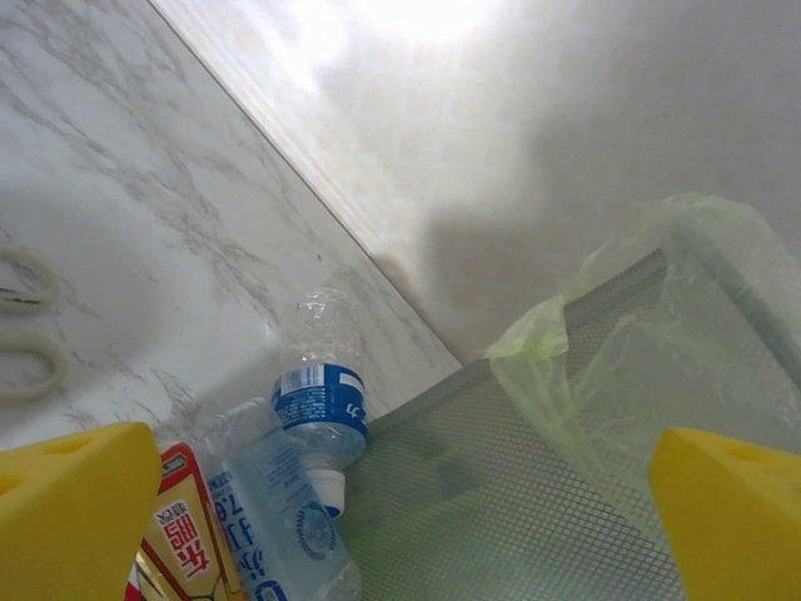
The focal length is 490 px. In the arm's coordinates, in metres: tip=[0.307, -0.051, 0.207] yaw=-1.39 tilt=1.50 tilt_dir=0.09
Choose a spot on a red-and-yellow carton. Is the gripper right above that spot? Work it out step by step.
Red-and-yellow carton: at (188, 520)
Spot straight below the gripper: below the picture
Offset right in the picture ≈ 0.031 m
Offset up in the picture ≈ 0.046 m
Picture right, in the arm's axes = (cos(yaw), sin(yaw)) = (cos(-1.39), sin(-1.39)) = (0.180, -0.984)
Picture up, in the arm's axes = (-sin(yaw), cos(yaw)) = (0.984, 0.180)
Move = offset right · picture right + offset up · picture up = 0.031 · (0.180, -0.984) + 0.046 · (0.984, 0.180) = (0.051, -0.022) m
New position = tip + move = (0.307, -0.051) + (0.051, -0.022) = (0.358, -0.073) m
Length of the move = √(0.051² + (-0.022)²) = 0.056 m
Lined up (within 0.02 m)? 0.056 ≥ 0.02, so no
